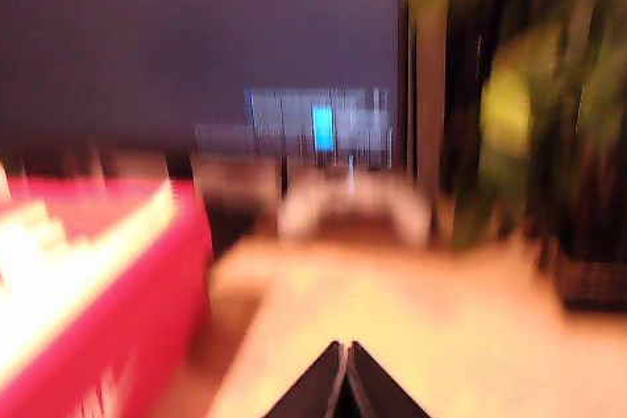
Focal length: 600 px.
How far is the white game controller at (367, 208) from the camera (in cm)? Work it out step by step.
Real span ≈ 15.1 cm
Edges: (283, 202), (431, 213)
Apparent span = √((431 - 283)² + (213 - 202)²) = 148 px
Depth = focal length × real span / apparent span = 600 × 15.1 / 148 = 61.2 cm
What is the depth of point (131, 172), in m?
0.648
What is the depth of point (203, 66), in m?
0.489
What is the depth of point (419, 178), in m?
0.612
